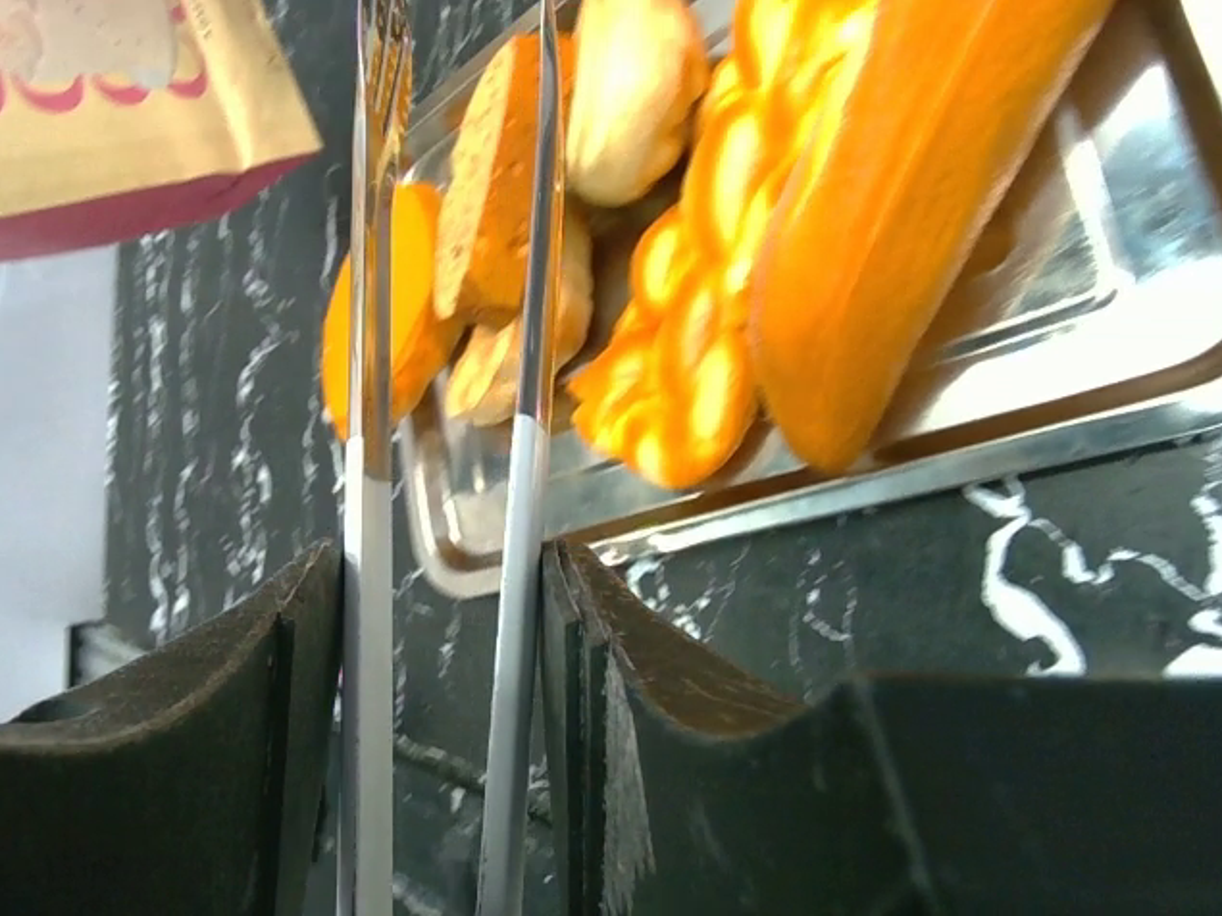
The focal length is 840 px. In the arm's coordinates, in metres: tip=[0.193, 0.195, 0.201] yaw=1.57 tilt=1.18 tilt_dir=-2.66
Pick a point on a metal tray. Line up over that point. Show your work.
Metal tray: pixel (1115, 343)
Spot straight below the gripper: (443, 558)
Error right in the image ≈ 0.071 m
Error up in the image ≈ 0.057 m
Image right, in the arm's axes = (cos(yaw), sin(yaw)) = (cos(1.57), sin(1.57)) = (0.001, 1.000)
Image up, in the arm's axes = (-sin(yaw), cos(yaw)) = (-1.000, 0.001)
Move = error right * image right + error up * image up = 0.071 * (0.001, 1.000) + 0.057 * (-1.000, 0.001) = (-0.057, 0.071) m
New position = tip + move = (0.193, 0.195) + (-0.057, 0.071) = (0.136, 0.266) m
Distance to move = sqrt((-0.057)^2 + 0.071^2) = 0.091 m
Lined up already (within 0.02 m)? 0.091 >= 0.02, so no
